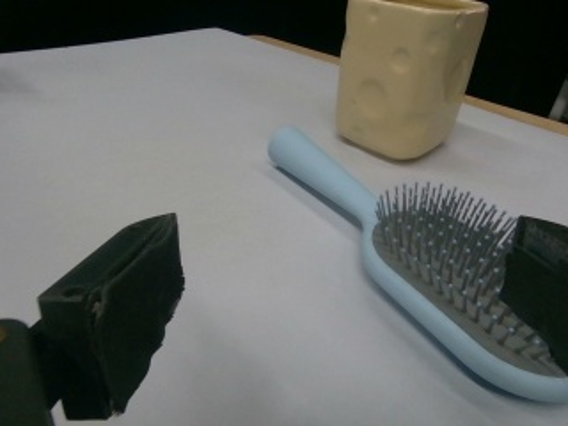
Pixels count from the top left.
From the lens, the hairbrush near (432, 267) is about 6.8 inches away.
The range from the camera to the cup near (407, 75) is 10.2 inches.
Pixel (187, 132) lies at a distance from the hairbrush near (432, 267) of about 9.5 inches.
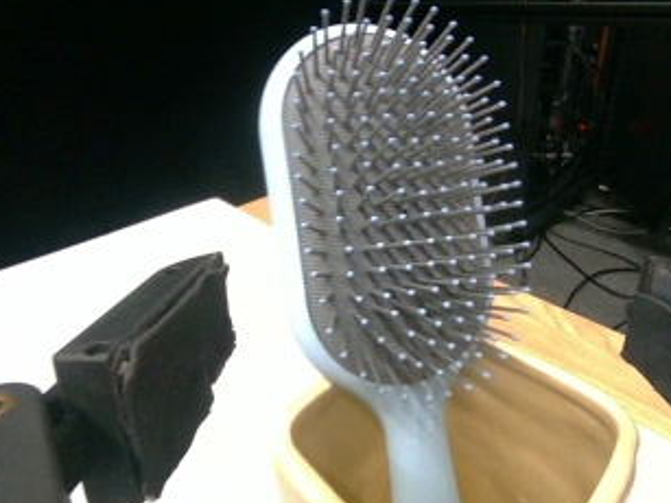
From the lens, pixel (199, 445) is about 10.5 inches away.
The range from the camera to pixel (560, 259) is 63.7 inches.
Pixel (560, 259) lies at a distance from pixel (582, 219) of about 12.6 inches.
